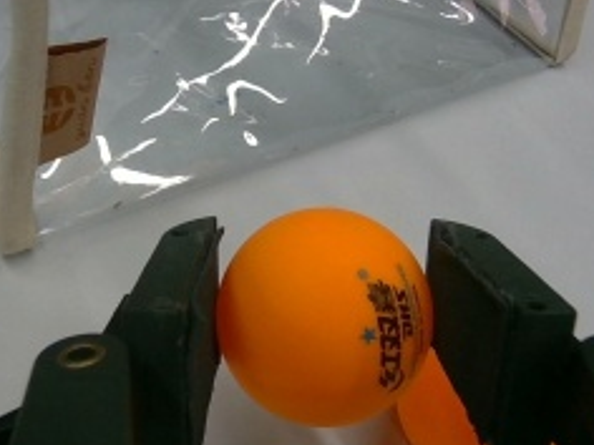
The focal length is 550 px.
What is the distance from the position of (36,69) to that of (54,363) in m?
0.074

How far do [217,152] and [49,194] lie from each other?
55 millimetres

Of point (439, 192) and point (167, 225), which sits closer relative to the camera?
point (167, 225)

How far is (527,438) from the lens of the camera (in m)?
0.071

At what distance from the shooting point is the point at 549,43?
25.3 cm

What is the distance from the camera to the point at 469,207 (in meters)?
0.191

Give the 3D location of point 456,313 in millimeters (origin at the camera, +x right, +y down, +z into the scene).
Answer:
(24, 14, 83)

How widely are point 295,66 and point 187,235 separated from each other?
0.482 ft

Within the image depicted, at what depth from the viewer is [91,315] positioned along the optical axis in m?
0.142

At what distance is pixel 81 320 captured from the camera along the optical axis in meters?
0.141

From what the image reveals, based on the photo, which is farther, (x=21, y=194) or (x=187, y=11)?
(x=187, y=11)

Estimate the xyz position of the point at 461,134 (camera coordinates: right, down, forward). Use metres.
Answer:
(0.064, -0.034, 0.215)

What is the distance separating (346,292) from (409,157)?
0.445 feet

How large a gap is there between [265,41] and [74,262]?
12.5cm

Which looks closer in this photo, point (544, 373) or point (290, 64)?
point (544, 373)

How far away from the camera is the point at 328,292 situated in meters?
0.075

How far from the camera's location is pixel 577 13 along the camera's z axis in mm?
244

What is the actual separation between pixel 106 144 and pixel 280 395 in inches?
4.98

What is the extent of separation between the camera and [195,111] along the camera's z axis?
194mm

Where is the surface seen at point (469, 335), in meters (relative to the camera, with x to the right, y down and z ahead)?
(0.025, 0.016, 0.079)

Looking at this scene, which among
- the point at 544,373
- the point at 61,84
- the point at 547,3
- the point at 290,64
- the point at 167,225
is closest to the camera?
the point at 544,373

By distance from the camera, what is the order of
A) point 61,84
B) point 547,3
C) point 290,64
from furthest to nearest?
point 547,3
point 290,64
point 61,84

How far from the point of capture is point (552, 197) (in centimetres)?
20.3
